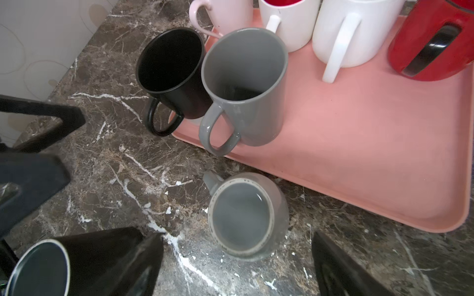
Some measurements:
- Are both of these false from the camera's view: 'the handle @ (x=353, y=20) is left of the gripper' and 'the gripper is right of the handle'?
- yes
- With pixel columns counted from the left edge, is the centre column minus the pink tray @ (x=372, y=143)'s column negative or positive?
- negative
